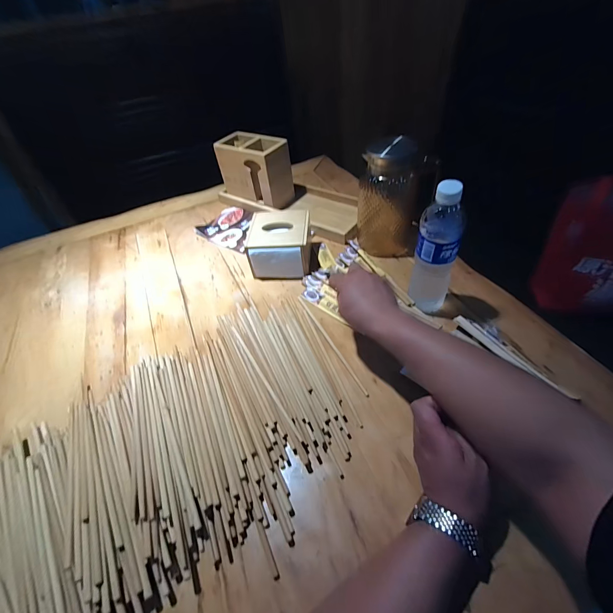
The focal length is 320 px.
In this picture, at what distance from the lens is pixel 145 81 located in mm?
1282

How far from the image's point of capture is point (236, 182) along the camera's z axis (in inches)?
32.64

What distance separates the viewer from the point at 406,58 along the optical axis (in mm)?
1293

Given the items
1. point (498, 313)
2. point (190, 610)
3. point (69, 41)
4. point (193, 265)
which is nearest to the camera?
point (190, 610)

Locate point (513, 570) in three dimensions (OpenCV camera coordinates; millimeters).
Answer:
(212, 270, 326)

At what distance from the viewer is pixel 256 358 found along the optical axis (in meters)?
0.510

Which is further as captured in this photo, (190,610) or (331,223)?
(331,223)

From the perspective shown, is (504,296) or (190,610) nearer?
(190,610)

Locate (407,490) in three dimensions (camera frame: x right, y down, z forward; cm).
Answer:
(12.1, 22.1, 38.3)

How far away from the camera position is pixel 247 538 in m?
0.363

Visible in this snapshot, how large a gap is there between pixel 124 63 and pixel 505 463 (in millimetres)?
1658

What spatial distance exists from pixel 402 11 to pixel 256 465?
1.595 meters

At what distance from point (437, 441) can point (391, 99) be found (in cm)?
148.1

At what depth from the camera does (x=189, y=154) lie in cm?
153.5

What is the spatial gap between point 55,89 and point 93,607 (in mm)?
1466

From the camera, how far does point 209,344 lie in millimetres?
542

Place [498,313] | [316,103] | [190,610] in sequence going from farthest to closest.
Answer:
[316,103] > [498,313] > [190,610]

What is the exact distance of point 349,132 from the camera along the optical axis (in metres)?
1.450

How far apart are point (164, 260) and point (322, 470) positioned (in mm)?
588

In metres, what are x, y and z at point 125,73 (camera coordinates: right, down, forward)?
(-0.695, -0.890, 1.218)

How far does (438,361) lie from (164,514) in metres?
0.347

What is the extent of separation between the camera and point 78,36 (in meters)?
1.091

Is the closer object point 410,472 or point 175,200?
point 410,472
